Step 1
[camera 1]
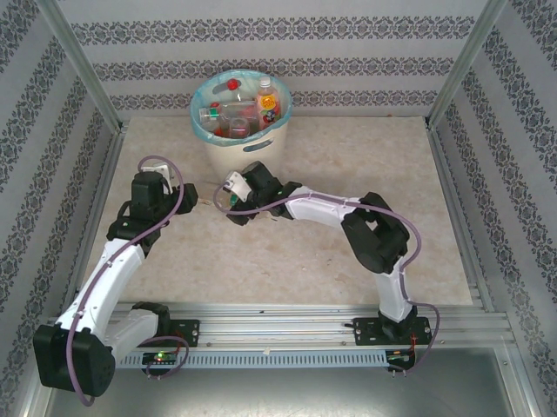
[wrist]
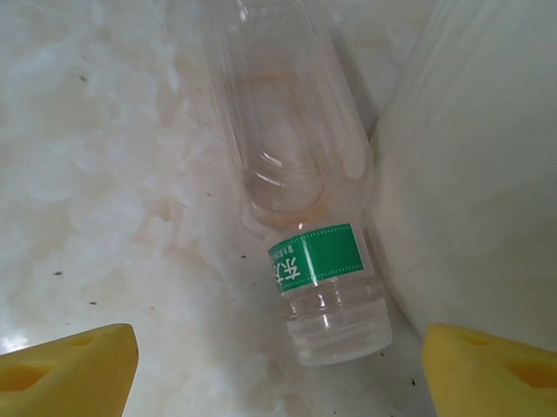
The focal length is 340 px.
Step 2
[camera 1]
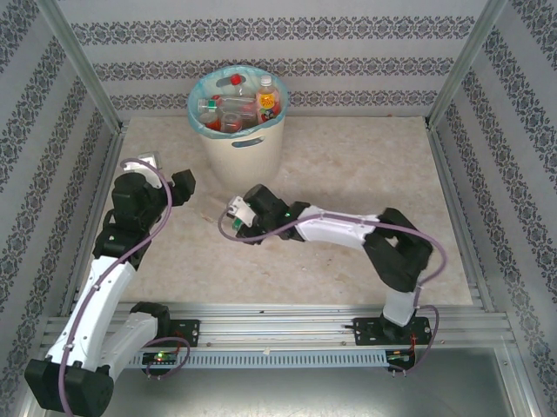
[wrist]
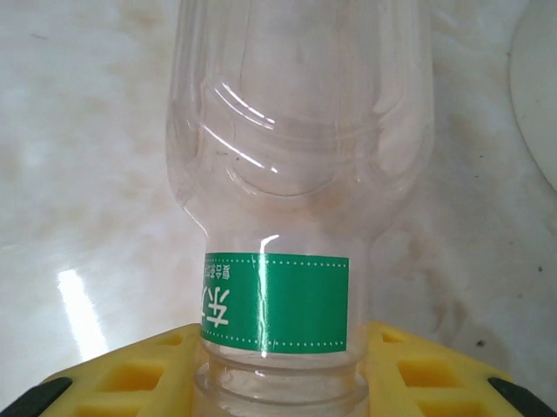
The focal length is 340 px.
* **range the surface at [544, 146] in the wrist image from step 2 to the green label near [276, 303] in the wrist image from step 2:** 18.2 cm
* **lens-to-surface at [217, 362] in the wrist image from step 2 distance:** 7.4 cm
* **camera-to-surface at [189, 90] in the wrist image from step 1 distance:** 19.9 cm
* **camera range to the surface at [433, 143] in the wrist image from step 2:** 18.9 cm
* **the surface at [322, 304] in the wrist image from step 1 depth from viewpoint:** 12.4 cm
